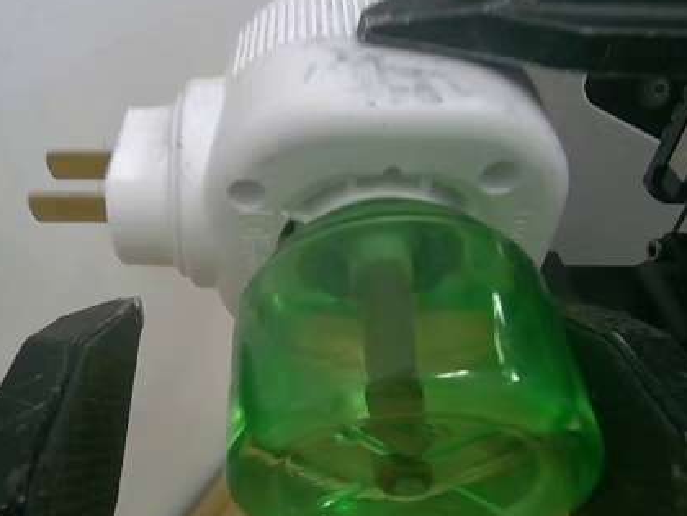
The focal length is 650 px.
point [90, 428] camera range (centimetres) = 7.1
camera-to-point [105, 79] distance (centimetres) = 20.6
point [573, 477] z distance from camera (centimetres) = 7.6
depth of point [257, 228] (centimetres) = 8.9
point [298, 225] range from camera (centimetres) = 8.9
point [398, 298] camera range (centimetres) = 7.6
